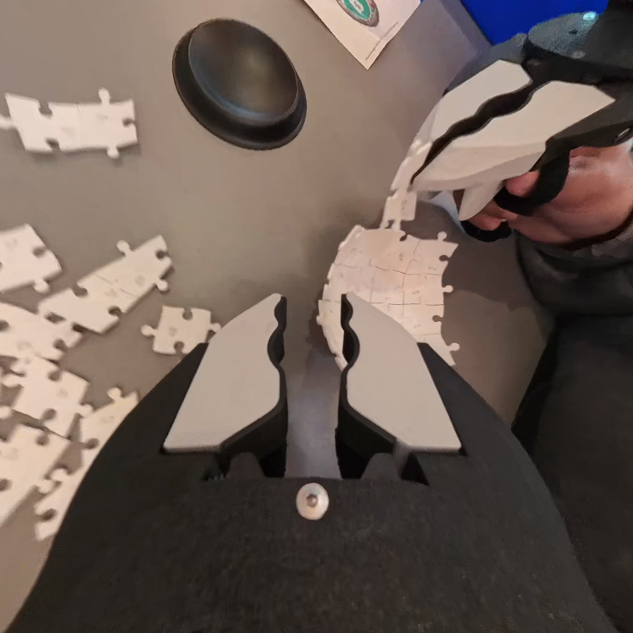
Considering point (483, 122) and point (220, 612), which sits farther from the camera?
point (483, 122)

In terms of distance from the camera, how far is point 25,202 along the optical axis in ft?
0.461

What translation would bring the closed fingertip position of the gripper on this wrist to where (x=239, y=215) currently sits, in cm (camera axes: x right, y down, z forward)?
(-5.1, -5.9, 3.7)

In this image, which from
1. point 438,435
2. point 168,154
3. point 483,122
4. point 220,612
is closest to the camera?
point 220,612

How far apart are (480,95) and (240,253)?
158mm

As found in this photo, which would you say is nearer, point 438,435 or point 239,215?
point 438,435

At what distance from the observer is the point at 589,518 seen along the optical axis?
17.5 centimetres

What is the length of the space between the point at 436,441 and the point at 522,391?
266 millimetres

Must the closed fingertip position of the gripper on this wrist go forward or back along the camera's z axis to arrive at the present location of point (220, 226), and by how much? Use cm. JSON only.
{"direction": "forward", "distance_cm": 3.2}

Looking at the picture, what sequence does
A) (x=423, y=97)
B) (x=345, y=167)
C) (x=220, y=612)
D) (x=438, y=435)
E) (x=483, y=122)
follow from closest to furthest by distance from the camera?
(x=220, y=612)
(x=438, y=435)
(x=483, y=122)
(x=345, y=167)
(x=423, y=97)

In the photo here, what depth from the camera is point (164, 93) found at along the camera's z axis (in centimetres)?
17.1

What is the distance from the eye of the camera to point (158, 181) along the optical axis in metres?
0.165

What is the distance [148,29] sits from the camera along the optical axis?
171 millimetres

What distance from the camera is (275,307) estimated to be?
11.3 cm

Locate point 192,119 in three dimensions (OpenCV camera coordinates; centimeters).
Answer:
(-8.2, -13.0, 17.5)

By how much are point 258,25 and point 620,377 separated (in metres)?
0.379

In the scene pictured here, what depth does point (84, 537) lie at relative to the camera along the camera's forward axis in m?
0.048

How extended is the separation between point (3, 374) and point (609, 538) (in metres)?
0.354

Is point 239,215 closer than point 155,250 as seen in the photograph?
No

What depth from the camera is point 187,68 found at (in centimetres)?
16.7

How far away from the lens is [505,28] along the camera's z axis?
11.10 inches

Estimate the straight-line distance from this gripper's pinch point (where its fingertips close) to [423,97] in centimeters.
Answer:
24.9

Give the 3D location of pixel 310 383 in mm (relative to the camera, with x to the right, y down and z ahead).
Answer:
(-4, 47, 186)

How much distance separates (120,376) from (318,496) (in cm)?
14.7

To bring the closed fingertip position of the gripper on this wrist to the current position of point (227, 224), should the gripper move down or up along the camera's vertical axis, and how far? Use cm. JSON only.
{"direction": "up", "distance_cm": 5.2}

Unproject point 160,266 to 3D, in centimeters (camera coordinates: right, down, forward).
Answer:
(-9.2, -2.9, 15.6)

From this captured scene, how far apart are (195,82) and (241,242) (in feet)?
0.332
